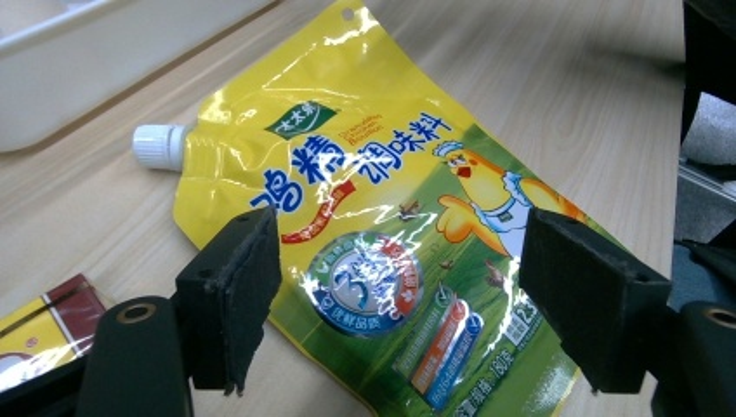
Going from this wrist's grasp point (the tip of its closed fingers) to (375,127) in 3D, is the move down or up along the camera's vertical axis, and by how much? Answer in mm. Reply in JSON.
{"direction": "up", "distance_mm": 47}

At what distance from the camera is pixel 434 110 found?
0.20 meters

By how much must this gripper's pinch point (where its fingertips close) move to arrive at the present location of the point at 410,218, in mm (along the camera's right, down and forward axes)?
(8, -4, 42)

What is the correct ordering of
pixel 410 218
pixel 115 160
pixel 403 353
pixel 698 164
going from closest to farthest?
pixel 403 353, pixel 410 218, pixel 115 160, pixel 698 164

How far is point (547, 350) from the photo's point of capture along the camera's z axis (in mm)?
136

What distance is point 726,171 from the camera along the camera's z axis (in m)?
1.16

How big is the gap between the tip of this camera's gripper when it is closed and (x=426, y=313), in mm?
38

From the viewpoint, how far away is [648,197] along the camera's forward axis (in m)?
0.21

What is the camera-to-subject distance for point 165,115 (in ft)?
0.64

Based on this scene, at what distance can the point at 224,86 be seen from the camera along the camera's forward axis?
0.21 m

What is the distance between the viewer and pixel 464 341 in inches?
5.18

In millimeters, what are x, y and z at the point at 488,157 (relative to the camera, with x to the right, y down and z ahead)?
(59, -25, 183)

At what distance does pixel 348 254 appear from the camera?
0.15 meters

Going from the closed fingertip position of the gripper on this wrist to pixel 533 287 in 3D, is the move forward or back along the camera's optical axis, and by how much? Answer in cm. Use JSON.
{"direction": "back", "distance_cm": 1.9}

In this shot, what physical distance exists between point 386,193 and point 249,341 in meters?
0.10

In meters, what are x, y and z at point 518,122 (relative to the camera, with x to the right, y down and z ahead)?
(0.092, -0.053, 0.232)

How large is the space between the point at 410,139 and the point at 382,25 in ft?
0.44

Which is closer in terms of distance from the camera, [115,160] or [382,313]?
[382,313]

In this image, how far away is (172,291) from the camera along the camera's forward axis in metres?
0.15

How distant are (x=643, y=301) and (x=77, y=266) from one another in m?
0.18

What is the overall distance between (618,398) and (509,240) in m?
0.07

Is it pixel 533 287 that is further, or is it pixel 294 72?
pixel 294 72

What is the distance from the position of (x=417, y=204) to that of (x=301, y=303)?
2.44 inches

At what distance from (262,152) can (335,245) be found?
5.8cm

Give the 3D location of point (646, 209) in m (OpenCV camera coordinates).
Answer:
(0.154, 0.000, 0.206)

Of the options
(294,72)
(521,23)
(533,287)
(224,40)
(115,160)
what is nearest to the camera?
(533,287)
